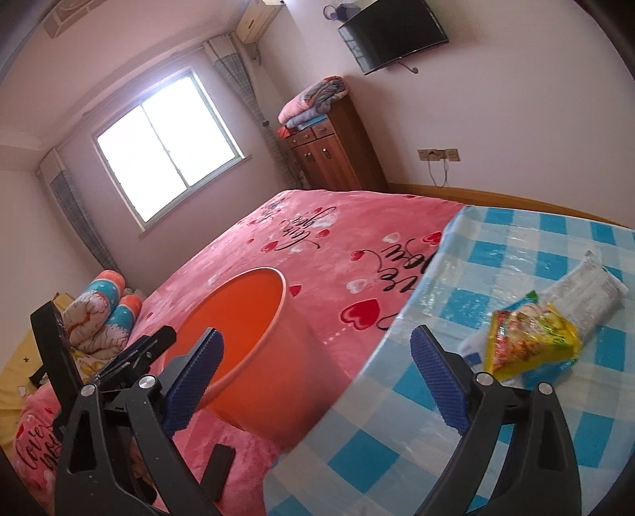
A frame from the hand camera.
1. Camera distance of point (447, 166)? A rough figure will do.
Roughly 147 cm
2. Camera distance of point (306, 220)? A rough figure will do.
Roughly 106 cm
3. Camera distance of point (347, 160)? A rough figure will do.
Roughly 189 cm
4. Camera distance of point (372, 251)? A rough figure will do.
Roughly 67 cm
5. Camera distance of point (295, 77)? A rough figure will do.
Roughly 200 cm
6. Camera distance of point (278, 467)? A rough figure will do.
Roughly 21 cm
